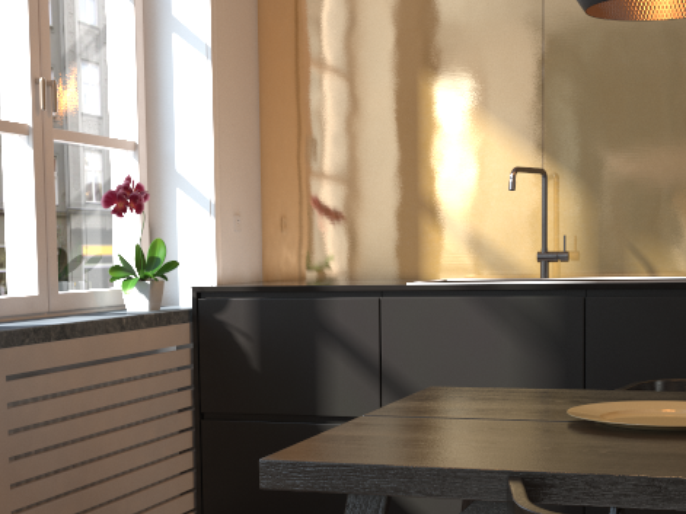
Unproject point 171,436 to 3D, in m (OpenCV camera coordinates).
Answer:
(-0.57, 0.59, 4.21)

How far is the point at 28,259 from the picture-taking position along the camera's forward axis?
552 inches

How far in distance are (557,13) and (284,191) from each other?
116cm

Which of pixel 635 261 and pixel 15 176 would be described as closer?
pixel 635 261

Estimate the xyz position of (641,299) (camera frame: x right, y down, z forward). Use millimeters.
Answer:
(867, 126, 3806)

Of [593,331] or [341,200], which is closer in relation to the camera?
[593,331]

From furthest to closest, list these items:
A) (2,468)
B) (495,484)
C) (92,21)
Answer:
(92,21)
(2,468)
(495,484)

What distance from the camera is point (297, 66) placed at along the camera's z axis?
4.87 metres

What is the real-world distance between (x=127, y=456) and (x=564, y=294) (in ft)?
4.58

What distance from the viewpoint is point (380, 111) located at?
4774mm

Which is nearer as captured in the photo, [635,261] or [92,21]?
[635,261]

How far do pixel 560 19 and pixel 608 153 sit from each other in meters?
0.49

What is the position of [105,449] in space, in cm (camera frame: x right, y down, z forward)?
(-69, 56, 368)

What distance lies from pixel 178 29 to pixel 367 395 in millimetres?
1446

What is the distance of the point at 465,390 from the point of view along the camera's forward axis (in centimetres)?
289

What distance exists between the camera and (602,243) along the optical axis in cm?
453

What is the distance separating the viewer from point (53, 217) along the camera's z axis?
390 centimetres

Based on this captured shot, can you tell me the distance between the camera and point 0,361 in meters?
3.17

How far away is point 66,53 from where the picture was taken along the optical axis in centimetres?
5148

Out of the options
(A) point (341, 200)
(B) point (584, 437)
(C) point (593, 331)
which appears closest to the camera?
(B) point (584, 437)

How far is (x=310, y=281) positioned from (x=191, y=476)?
840 millimetres

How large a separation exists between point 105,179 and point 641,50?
49.4m

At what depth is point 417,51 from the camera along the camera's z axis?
4.73 meters
